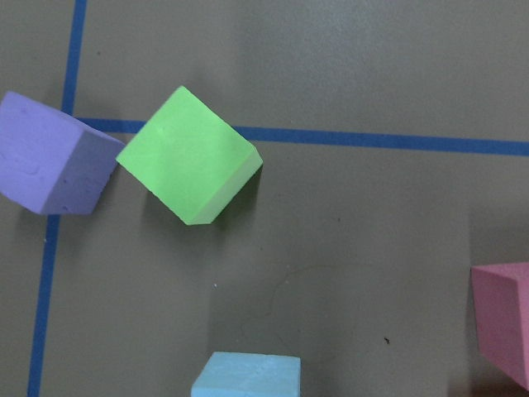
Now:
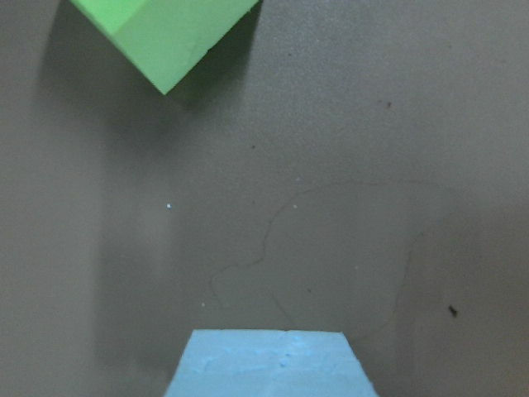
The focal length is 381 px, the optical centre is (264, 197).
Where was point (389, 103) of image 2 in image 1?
[338, 219]
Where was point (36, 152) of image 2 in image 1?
[142, 258]
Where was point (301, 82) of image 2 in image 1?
[286, 210]
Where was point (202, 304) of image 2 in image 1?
[238, 341]
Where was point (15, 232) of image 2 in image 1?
[132, 303]
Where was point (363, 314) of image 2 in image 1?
[331, 344]
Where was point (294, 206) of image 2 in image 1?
[287, 281]
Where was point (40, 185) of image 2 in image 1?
[145, 276]
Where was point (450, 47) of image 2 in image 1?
[372, 184]
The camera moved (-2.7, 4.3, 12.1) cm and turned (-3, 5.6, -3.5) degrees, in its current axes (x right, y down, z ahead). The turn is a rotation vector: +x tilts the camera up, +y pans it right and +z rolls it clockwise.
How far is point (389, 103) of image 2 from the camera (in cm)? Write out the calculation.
Same point in image 1: (338, 219)
Lens distortion: small
Without the rotation = (338, 219) rotated by (3, -5.6, 3.5) degrees = (299, 202)
Disparity in y = 202 - 103 = 99 px
Pixels from centre = 202 - 197 = 5 px
Depth = (focal length × move down - pixels from centre × move ahead) / disparity = (381 × 4.3 - 5 × 12.1) / 99 = (1638.3 - 60.5) / 99 = 1577.8 / 99 = 15.9 cm
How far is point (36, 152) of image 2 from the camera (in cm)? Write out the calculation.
Same point in image 1: (142, 258)
Lens distortion: small
Without the rotation = (142, 258) rotated by (3, -5.6, 3.5) degrees = (97, 231)
Disparity in y = 231 - 152 = 79 px
Pixels from centre = 231 - 197 = 34 px
Depth = (focal length × move down - pixels from centre × move ahead) / disparity = (381 × 4.3 - 34 × 12.1) / 79 = (1638.3 - 411.4) / 79 = 1226.9 / 79 = 15.5 cm
